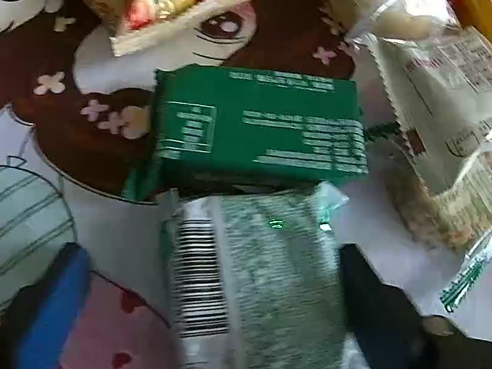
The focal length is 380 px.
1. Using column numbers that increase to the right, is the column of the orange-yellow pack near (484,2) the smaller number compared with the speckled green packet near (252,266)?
No
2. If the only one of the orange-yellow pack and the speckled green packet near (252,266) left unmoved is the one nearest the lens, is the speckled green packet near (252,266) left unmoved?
Yes
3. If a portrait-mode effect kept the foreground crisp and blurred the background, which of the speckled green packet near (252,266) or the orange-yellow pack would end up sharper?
The speckled green packet
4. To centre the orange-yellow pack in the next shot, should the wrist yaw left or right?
Right
